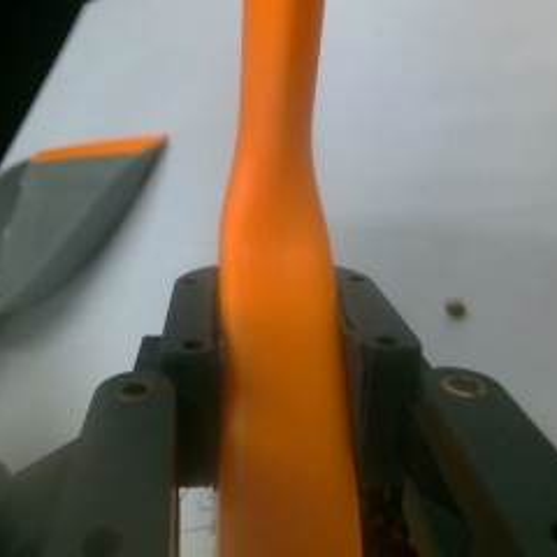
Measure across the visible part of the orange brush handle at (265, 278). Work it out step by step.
Physical size ≈ 1.9 cm
Opposite edges: (221, 278), (333, 278)
Size in pixels = 333 - 221 = 112 px
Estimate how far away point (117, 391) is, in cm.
7.0
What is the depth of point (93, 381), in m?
0.25
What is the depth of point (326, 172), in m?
0.21
